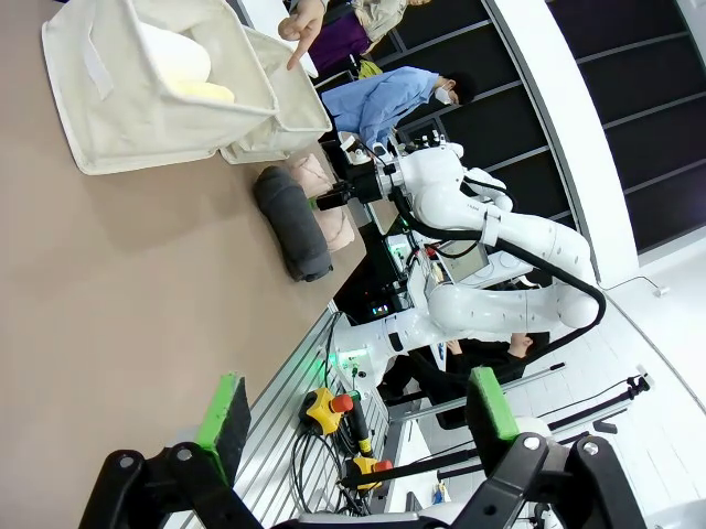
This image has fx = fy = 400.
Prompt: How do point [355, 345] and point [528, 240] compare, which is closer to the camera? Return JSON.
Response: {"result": "point [528, 240]"}

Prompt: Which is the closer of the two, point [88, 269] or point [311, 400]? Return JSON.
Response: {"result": "point [88, 269]"}

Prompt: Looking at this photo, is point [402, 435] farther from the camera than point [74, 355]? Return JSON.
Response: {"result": true}

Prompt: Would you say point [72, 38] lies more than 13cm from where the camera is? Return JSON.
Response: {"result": true}

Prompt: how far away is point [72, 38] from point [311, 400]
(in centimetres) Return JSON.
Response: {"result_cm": 79.7}

